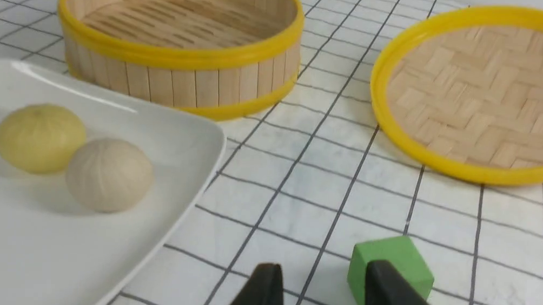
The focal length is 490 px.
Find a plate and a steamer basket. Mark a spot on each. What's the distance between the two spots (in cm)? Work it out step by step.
Plate: at (46, 256), depth ≈ 28.9 cm
Steamer basket: at (181, 34), depth ≈ 49.2 cm
Offset across the image ≈ 19.0 cm
Depth offset = 49.2 − 28.9 = 20.3 cm
Straight-line distance = √(offset across the image² + depth offset²) = √(19.0² + 20.3²) = 27.8 cm
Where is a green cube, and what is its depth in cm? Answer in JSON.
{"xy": [395, 250], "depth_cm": 27.8}
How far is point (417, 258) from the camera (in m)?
0.274
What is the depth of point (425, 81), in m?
0.475
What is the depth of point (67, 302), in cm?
26.7
